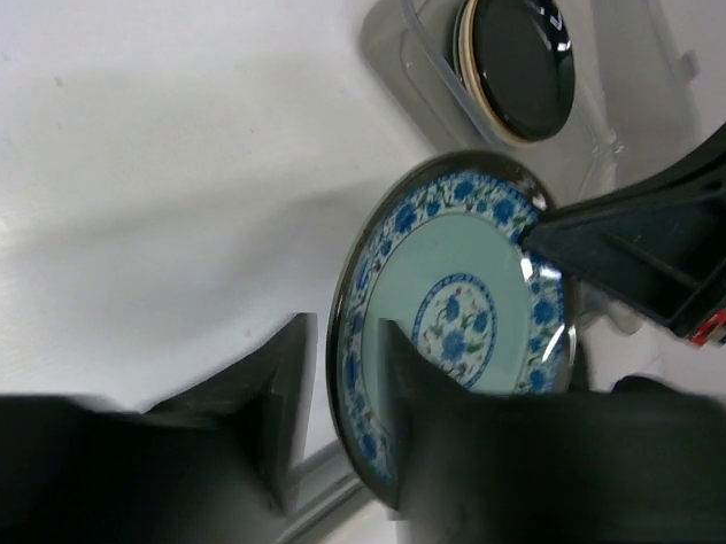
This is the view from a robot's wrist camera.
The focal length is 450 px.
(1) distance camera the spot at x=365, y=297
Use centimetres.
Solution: 16.1 cm
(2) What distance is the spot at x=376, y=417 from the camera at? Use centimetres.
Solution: 16.7 cm
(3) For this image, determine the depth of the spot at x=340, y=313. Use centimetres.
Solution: 14.7 cm
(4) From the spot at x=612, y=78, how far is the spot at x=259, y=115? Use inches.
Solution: 19.2 in
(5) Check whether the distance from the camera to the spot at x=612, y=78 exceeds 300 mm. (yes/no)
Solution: yes
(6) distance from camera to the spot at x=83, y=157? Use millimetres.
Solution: 250 mm
